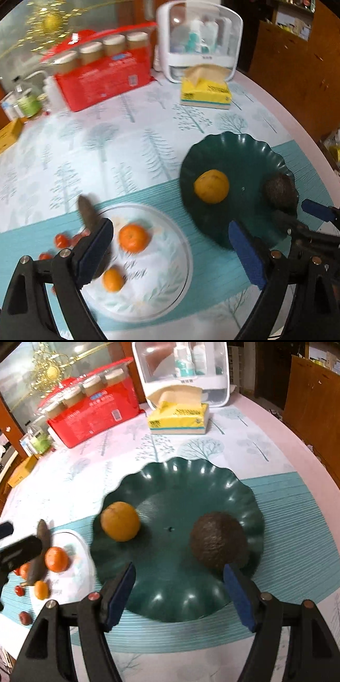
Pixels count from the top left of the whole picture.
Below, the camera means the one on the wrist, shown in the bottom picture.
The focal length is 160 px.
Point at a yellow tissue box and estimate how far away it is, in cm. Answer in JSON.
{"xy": [178, 418], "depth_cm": 29.3}
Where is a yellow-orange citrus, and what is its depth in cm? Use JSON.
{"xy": [119, 521], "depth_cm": 18.5}
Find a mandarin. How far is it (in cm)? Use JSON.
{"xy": [57, 559], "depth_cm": 19.5}
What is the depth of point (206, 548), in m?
0.154
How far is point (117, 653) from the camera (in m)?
0.149
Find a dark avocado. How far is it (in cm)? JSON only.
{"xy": [218, 540], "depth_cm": 15.0}
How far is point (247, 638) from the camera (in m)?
0.142
